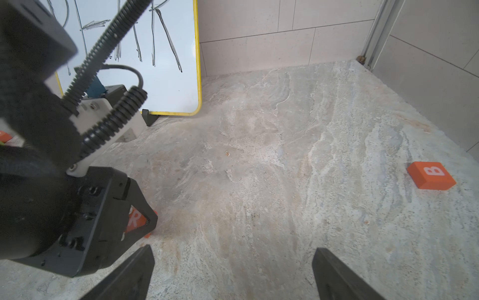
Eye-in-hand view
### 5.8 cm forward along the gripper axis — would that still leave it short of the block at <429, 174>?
yes

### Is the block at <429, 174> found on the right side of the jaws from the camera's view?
yes

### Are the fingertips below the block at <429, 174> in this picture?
yes

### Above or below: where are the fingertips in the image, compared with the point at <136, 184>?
below

